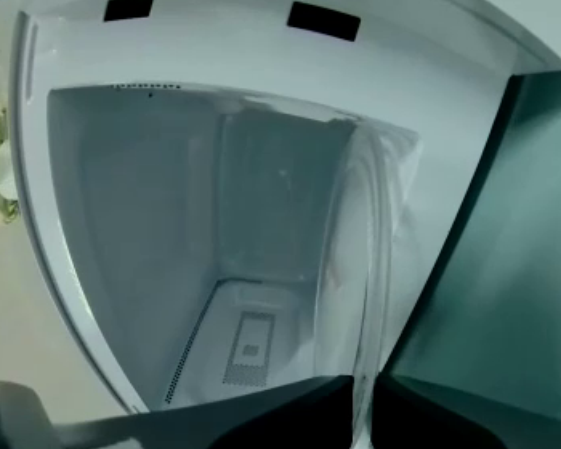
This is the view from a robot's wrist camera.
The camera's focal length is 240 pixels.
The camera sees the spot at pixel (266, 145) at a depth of 12.4 inches.
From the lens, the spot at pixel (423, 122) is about 3.3 inches away.
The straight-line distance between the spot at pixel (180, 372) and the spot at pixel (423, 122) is 13.0 inches.
